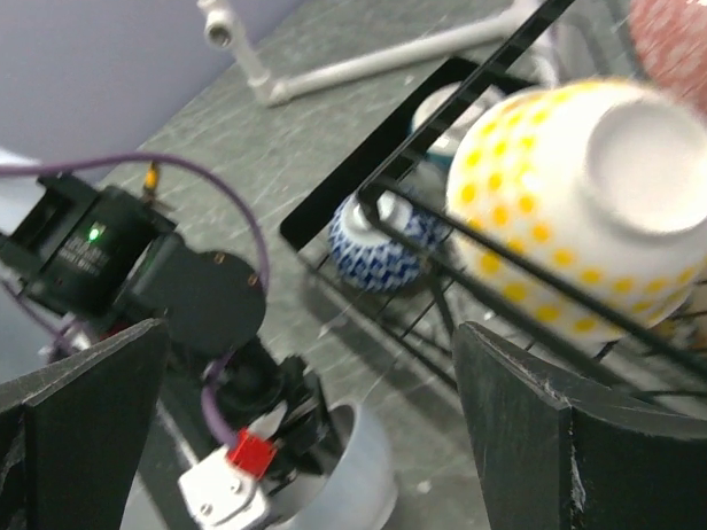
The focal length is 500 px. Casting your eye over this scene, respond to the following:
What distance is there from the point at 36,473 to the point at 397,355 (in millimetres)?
409

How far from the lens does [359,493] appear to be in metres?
0.344

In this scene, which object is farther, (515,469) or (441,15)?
(441,15)

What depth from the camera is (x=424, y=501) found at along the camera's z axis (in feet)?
1.315

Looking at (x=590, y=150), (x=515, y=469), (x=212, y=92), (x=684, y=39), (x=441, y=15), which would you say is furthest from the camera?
(x=212, y=92)

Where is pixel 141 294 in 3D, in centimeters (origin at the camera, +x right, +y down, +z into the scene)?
(-11.0, 1.5, 25.2)

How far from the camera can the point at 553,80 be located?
0.561 m

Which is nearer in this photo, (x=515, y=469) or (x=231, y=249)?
(x=515, y=469)

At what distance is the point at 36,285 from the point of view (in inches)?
11.31

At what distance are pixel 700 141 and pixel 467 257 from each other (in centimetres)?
9.4

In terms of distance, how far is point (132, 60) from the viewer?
0.742m

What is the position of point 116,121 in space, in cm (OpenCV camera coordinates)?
(-37.7, -22.9, 77.0)

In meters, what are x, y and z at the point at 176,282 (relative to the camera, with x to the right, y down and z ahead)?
(-0.094, 0.009, 0.259)

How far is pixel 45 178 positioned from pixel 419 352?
1.045ft

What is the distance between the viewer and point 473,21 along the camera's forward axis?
69.2cm

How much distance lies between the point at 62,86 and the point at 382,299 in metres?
0.570

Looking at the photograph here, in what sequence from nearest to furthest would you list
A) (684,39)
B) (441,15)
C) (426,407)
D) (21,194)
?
(684,39)
(21,194)
(426,407)
(441,15)

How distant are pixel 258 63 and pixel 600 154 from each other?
592 millimetres

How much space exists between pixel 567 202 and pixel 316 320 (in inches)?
14.44

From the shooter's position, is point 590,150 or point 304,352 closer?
point 590,150

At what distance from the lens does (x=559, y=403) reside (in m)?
0.083

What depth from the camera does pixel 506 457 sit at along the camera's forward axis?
0.104m

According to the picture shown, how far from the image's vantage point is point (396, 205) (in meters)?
0.460
